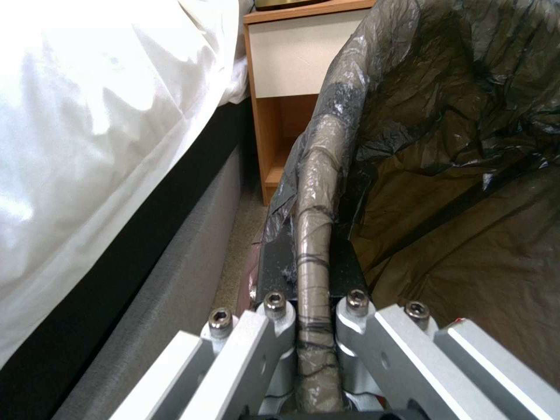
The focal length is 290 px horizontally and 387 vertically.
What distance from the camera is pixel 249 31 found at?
0.726 meters

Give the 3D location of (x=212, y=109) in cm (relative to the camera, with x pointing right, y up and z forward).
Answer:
(-11.2, 13.2, 48.1)

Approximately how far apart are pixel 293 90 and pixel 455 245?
61.9cm

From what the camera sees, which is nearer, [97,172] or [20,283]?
[20,283]

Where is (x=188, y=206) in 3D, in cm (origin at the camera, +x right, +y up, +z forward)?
(-17.9, 1.0, 56.2)

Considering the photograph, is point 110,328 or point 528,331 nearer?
point 528,331

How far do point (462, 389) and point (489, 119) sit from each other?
17.0 cm

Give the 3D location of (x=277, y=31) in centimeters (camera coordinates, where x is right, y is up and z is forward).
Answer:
(-0.3, 34.6, 71.9)

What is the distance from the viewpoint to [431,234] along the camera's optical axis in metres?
0.219

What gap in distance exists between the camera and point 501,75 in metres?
0.164

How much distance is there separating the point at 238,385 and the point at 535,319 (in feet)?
0.715

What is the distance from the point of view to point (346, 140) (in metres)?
0.124

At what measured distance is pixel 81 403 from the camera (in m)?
0.336

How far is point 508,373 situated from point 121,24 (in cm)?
40.9

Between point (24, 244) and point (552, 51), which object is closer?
point (552, 51)

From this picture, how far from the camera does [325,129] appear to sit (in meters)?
0.122

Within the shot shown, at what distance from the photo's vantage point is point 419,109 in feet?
0.596

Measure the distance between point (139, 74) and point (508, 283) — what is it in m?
0.405

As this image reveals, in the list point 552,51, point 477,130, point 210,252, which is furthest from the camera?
point 210,252

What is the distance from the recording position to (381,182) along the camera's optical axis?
0.204 m

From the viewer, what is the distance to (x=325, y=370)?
0.098 m

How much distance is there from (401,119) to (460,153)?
5.2 centimetres

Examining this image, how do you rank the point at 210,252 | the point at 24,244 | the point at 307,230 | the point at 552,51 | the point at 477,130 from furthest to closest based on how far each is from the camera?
the point at 210,252, the point at 24,244, the point at 477,130, the point at 552,51, the point at 307,230
